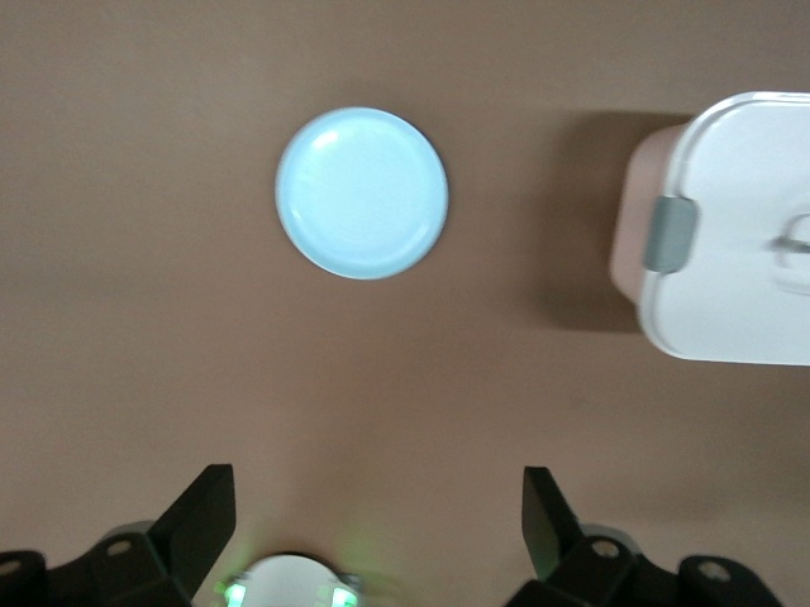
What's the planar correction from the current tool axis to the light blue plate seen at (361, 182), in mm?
Left: 44 mm, then up: 169 mm
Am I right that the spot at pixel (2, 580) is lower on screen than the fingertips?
Yes
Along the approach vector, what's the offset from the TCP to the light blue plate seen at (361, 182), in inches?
~15.8 in
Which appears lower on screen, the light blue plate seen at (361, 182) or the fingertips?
The fingertips
